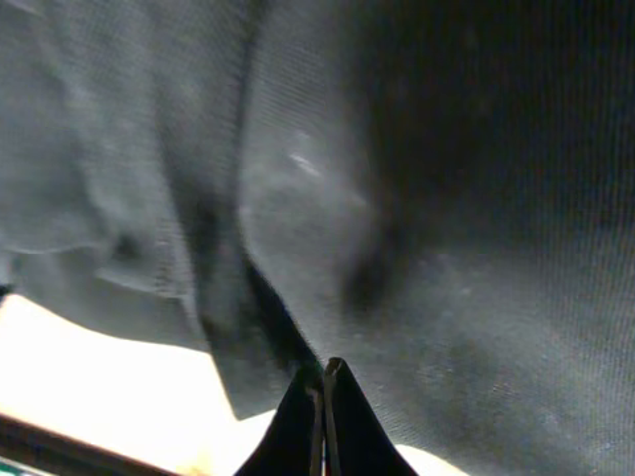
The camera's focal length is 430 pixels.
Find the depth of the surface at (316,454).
Approximately 2.5 inches.
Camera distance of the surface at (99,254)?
Approximately 5.0 inches.
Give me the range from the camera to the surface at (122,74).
Approximately 3.5 inches.
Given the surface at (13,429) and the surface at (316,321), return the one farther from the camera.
The surface at (13,429).
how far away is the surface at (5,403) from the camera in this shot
Approximately 9.8 inches.
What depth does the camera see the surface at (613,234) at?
Approximately 3.2 inches.
